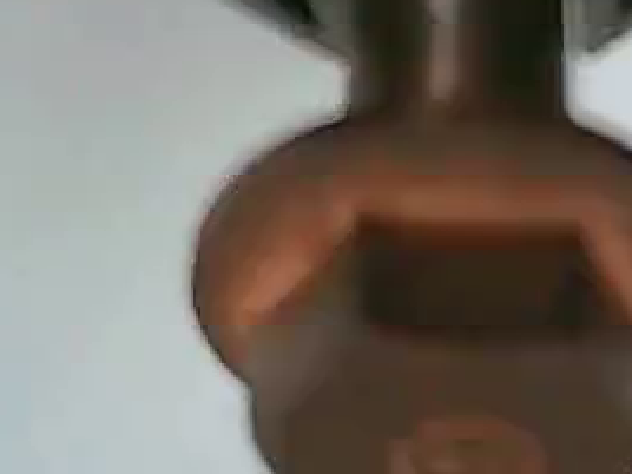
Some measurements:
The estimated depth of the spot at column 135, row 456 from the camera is 23cm.
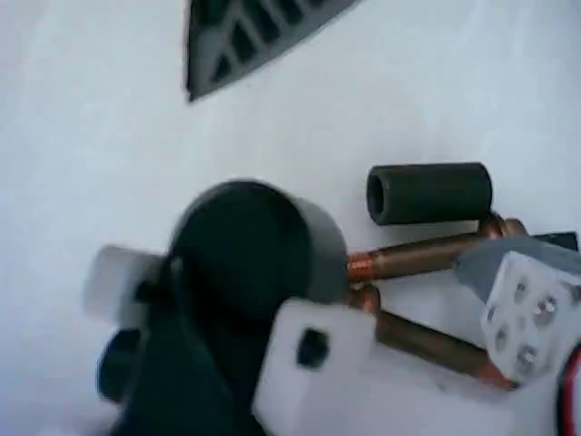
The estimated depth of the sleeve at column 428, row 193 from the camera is 20cm.
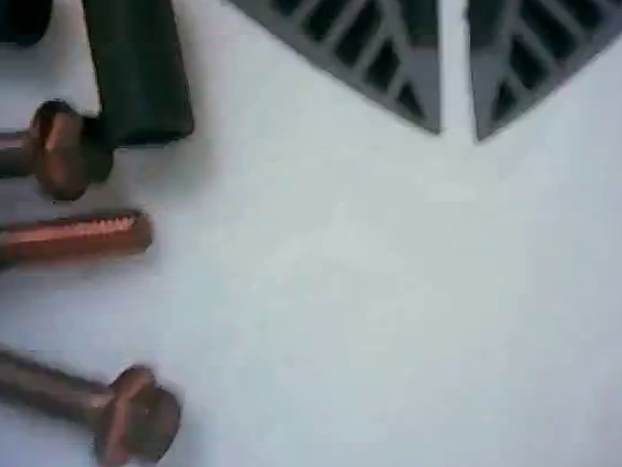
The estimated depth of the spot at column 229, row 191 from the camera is 22cm.
